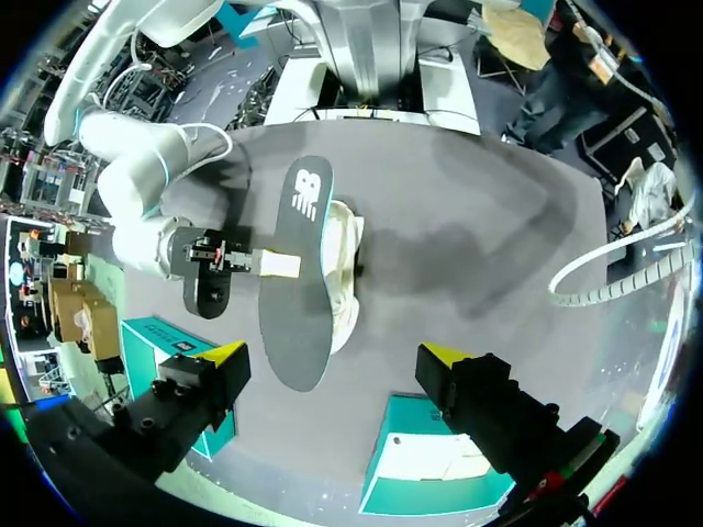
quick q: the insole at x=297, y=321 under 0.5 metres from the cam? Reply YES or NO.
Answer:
YES
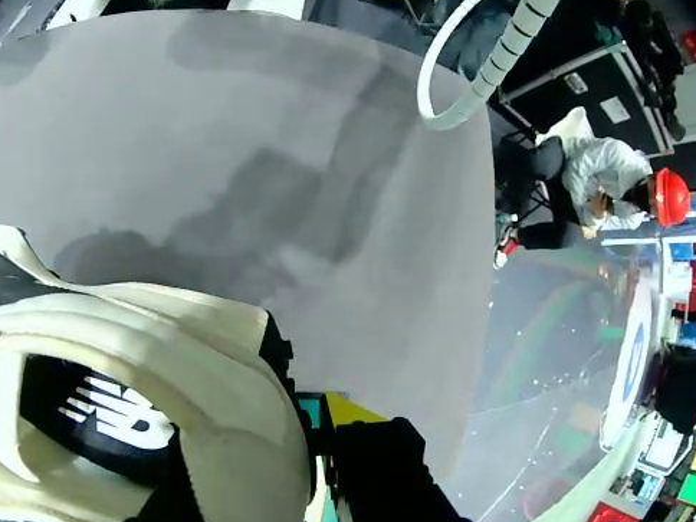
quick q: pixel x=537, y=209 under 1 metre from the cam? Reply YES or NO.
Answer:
NO
